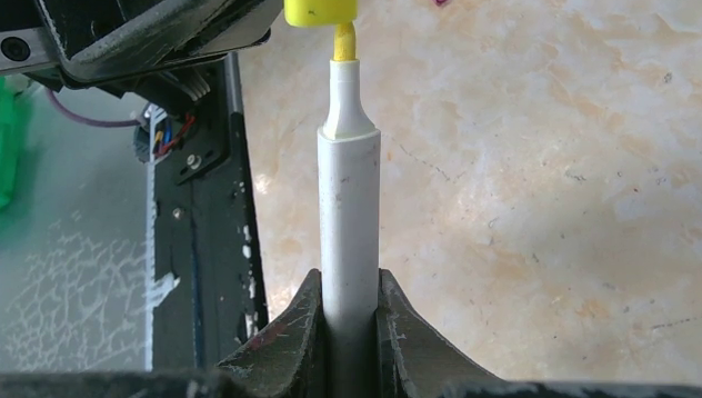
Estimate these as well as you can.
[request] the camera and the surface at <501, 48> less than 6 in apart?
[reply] no
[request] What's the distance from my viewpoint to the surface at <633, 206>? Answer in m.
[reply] Looks like 0.236 m.
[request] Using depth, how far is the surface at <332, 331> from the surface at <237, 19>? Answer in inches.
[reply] I'd say 2.9 in.
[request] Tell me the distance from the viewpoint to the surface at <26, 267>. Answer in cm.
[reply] Depth: 59.3 cm.
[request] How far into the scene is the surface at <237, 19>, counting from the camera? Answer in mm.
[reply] About 114 mm.
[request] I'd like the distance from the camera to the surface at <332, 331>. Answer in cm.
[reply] Its depth is about 10.4 cm.
